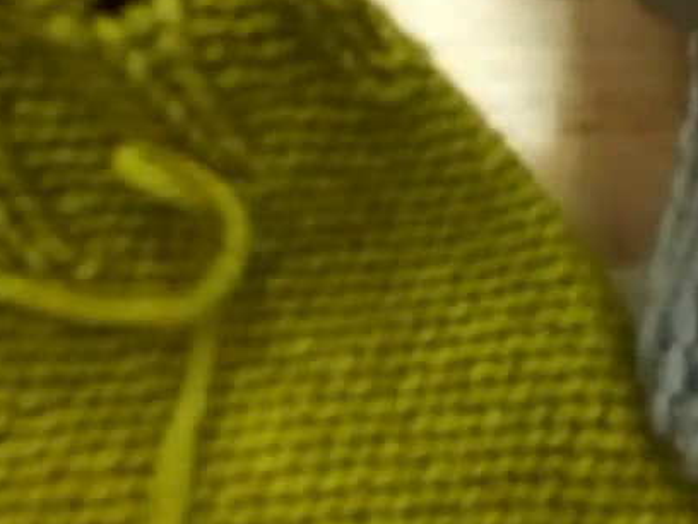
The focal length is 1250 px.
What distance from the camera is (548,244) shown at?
15.8cm

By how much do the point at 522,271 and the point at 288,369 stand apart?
32 millimetres

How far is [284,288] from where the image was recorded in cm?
15.2

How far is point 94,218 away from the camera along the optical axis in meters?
0.144

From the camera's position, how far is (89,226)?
0.473 feet

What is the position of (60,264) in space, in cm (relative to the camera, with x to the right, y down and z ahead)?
(-3.1, 0.0, 14.3)

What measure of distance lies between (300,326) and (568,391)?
33mm

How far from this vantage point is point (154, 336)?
0.145 metres

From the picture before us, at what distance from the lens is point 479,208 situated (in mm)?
158

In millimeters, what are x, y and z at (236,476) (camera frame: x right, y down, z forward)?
(-12, 24, 143)

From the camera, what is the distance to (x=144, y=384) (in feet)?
0.472

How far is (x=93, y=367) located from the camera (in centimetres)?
14.3

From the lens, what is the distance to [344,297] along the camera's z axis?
0.153 m

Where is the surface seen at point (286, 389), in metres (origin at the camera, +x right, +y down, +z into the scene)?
(-0.007, 0.015, 0.148)
